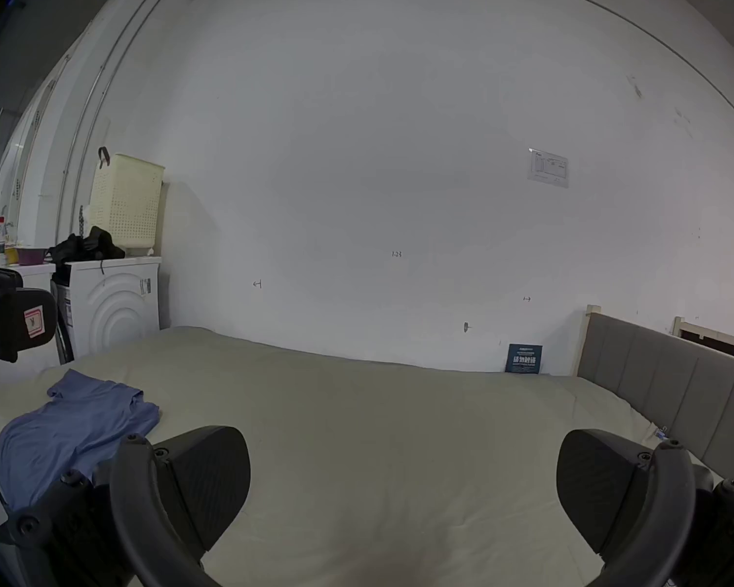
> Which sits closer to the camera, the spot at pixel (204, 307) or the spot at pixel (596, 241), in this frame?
spot at pixel (596, 241)
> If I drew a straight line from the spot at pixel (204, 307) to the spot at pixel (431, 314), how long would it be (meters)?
1.173
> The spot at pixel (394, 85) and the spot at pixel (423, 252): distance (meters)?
0.842
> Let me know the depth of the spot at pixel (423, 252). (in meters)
1.163
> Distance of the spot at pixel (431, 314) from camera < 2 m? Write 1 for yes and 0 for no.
1
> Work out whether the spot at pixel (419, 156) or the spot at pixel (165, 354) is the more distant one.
spot at pixel (419, 156)
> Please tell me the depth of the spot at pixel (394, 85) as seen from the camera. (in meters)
1.095
